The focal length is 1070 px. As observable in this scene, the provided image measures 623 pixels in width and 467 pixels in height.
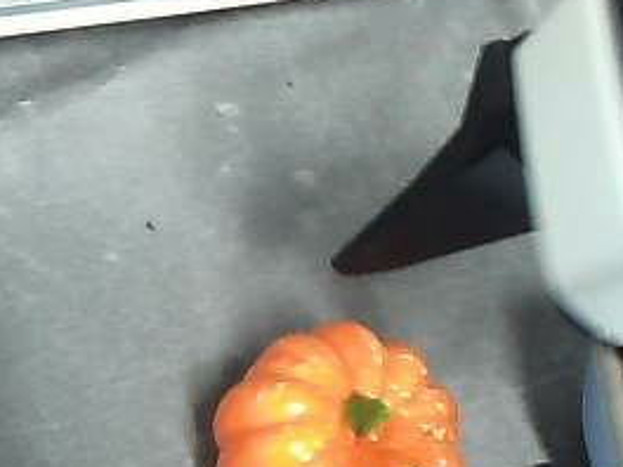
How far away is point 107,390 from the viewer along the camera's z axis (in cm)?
37.0

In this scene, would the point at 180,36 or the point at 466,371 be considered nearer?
the point at 466,371

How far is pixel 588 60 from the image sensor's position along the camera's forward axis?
0.699 ft

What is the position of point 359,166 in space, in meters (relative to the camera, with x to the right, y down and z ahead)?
(0.021, -0.029, 0.462)

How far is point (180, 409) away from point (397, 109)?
0.18 metres

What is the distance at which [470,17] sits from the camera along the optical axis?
1.754ft

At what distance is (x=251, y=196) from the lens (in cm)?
43.4

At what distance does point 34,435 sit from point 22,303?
0.161 ft

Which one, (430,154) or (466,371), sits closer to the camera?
(466,371)

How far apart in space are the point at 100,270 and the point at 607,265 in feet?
0.78

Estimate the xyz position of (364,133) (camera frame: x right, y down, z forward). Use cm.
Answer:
(2.3, -4.4, 47.3)

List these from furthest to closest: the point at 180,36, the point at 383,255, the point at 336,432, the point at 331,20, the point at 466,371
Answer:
the point at 331,20 → the point at 180,36 → the point at 466,371 → the point at 336,432 → the point at 383,255

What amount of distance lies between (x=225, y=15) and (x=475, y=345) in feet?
0.60

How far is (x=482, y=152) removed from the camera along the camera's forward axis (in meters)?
0.26

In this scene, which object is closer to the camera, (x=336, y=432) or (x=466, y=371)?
(x=336, y=432)

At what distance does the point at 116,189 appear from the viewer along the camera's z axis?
415 mm

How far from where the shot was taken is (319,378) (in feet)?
1.14

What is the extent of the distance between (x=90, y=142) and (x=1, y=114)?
0.112 feet

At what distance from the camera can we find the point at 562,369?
442 mm

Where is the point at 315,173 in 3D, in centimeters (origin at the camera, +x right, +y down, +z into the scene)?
(0.2, -2.5, 45.2)

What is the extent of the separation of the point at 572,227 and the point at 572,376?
0.25 m

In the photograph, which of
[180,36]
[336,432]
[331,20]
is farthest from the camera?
[331,20]

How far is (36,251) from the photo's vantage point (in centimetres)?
39.0
